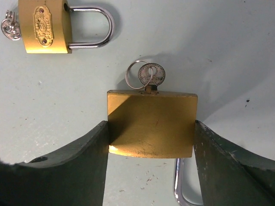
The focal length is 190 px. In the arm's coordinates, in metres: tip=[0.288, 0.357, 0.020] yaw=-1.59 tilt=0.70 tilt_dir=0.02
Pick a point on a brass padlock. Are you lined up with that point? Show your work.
Brass padlock: pixel (151, 116)
Where the gripper would land if it went straight down: (152, 125)
Offset right in the image ~ 0.000 m
Offset up in the image ~ 0.011 m
Image right, in the arm's axes = (cos(yaw), sin(yaw)) = (cos(-1.59), sin(-1.59)) = (-0.019, -1.000)
Image up, in the arm's axes = (-sin(yaw), cos(yaw)) = (1.000, -0.019)
Move = offset right * image right + offset up * image up = 0.000 * (-0.019, -1.000) + 0.011 * (1.000, -0.019) = (0.011, 0.000) m
Goal = tip + move = (0.288, 0.357) + (0.011, 0.000) = (0.299, 0.357) m
Distance to move = sqrt(0.011**2 + 0.000**2) = 0.011 m
Lined up (within 0.02 m)? 0.011 < 0.02, so yes
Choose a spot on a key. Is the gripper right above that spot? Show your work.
Key: pixel (151, 75)
Where the gripper would land if it went straight down: (152, 125)
Offset right in the image ~ -0.001 m
Offset up in the image ~ 0.040 m
Image right, in the arm's axes = (cos(yaw), sin(yaw)) = (cos(-1.59), sin(-1.59)) = (-0.019, -1.000)
Image up, in the arm's axes = (-sin(yaw), cos(yaw)) = (1.000, -0.019)
Move = offset right * image right + offset up * image up = -0.001 * (-0.019, -1.000) + 0.040 * (1.000, -0.019) = (0.040, 0.000) m
Goal = tip + move = (0.288, 0.357) + (0.040, 0.000) = (0.328, 0.357) m
Distance to move = sqrt(0.040**2 + 0.000**2) = 0.040 m
Lined up (within 0.02 m)? 0.040 >= 0.02, so no
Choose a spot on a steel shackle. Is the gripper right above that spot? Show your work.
Steel shackle: pixel (178, 185)
Where the gripper would land if it went straight down: (152, 125)
Offset right in the image ~ 0.023 m
Offset up in the image ~ -0.060 m
Image right, in the arm's axes = (cos(yaw), sin(yaw)) = (cos(-1.59), sin(-1.59)) = (-0.019, -1.000)
Image up, in the arm's axes = (-sin(yaw), cos(yaw)) = (1.000, -0.019)
Move = offset right * image right + offset up * image up = 0.023 * (-0.019, -1.000) + (-0.060) * (1.000, -0.019) = (-0.060, -0.022) m
Goal = tip + move = (0.288, 0.357) + (-0.060, -0.022) = (0.228, 0.335) m
Distance to move = sqrt((-0.060)**2 + (-0.022)**2) = 0.064 m
Lined up (within 0.02 m)? 0.064 >= 0.02, so no
